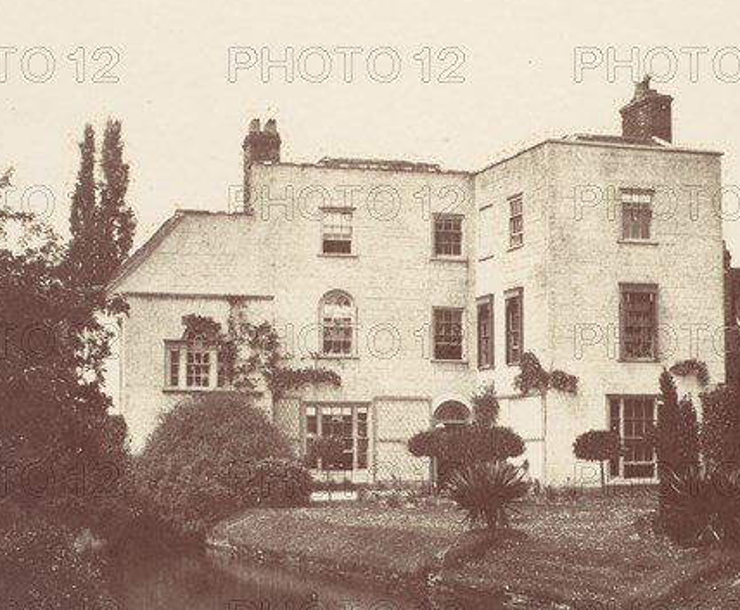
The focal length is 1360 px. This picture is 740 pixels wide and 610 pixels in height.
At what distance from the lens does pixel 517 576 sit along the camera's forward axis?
17179 millimetres

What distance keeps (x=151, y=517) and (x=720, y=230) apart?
16.1 meters

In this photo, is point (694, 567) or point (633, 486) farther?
point (633, 486)

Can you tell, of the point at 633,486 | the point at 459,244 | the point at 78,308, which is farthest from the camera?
the point at 459,244

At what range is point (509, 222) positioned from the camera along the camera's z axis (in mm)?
35953

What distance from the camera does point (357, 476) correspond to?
36771 millimetres

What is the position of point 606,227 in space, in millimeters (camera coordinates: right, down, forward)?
(5925, -1953, 33964)

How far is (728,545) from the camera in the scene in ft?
50.4

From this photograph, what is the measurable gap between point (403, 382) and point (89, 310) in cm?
2430

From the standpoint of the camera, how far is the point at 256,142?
38.6 metres

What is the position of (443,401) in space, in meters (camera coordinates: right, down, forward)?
(2.04, 2.68, 37.48)

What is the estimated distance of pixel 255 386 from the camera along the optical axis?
1424 inches

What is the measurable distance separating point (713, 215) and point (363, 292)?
9.71 m

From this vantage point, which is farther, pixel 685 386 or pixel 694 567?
pixel 685 386

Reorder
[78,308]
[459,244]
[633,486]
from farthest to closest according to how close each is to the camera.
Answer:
1. [459,244]
2. [633,486]
3. [78,308]

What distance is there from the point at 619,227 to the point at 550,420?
5.27m

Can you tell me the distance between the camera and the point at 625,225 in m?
34.3

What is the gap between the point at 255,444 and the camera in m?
30.4

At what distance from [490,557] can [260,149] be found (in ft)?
72.9

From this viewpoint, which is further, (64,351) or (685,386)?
(685,386)

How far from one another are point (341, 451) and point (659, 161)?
36.8 ft

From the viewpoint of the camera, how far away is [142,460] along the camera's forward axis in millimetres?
31297

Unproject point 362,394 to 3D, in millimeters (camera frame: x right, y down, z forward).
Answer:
(-214, 2475, 37282)
